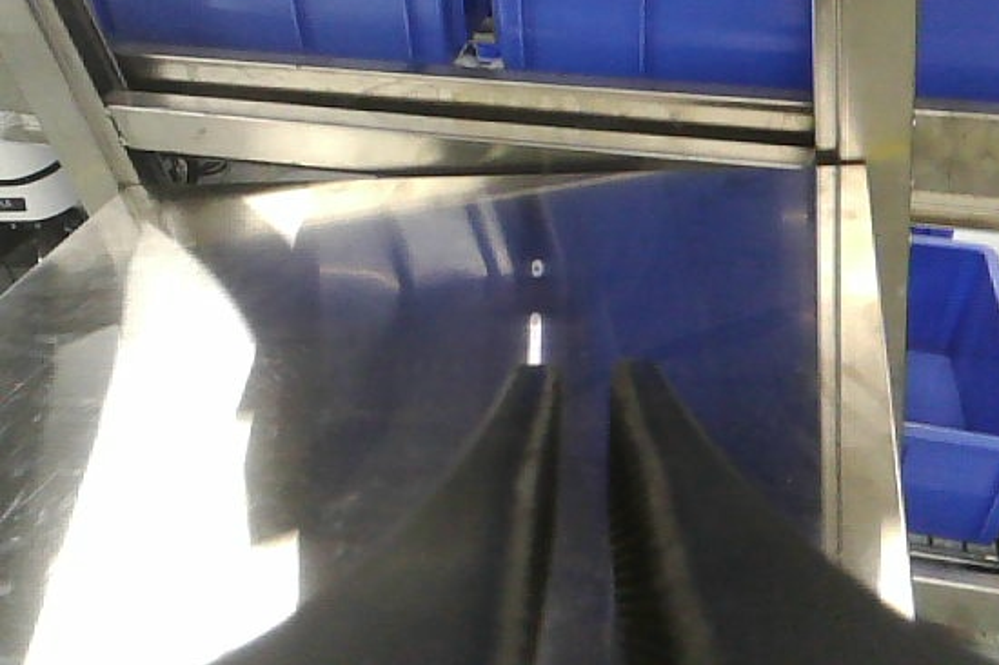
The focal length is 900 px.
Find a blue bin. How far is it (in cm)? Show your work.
Pixel: (987, 346)
Opposite edges: (978, 542), (988, 250)
Size in pixels = sqrt((988 - 978)^2 + (542 - 250)^2) = 292 px
Physical size ≈ 37.6 cm
Depth = focal length * physical size / size in pixels = 900 * 37.6 / 292 = 115.9 cm
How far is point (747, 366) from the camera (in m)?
0.483
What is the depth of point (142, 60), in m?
0.769
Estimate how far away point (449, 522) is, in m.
0.100
